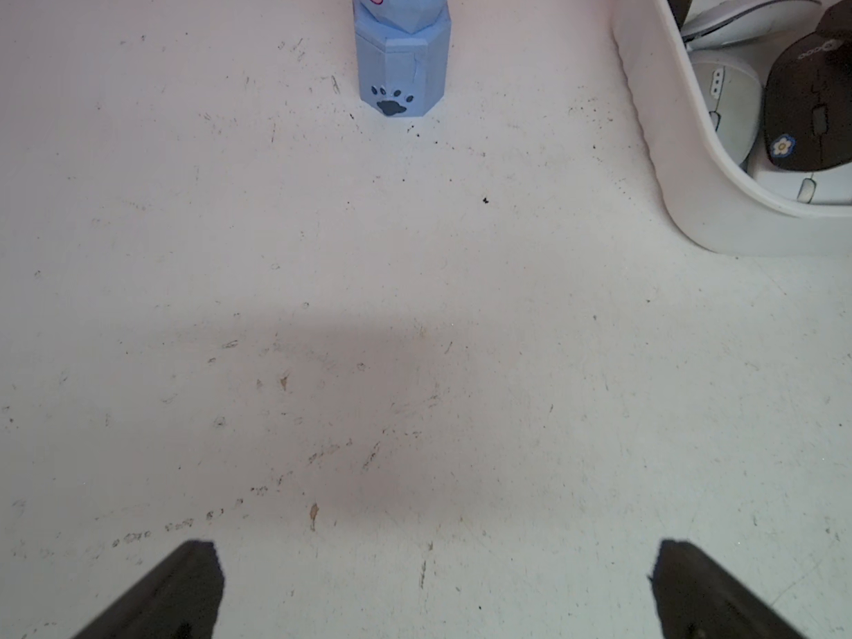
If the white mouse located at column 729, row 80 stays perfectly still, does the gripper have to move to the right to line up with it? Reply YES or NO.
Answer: YES.
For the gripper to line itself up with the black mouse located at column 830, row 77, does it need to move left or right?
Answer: Right.
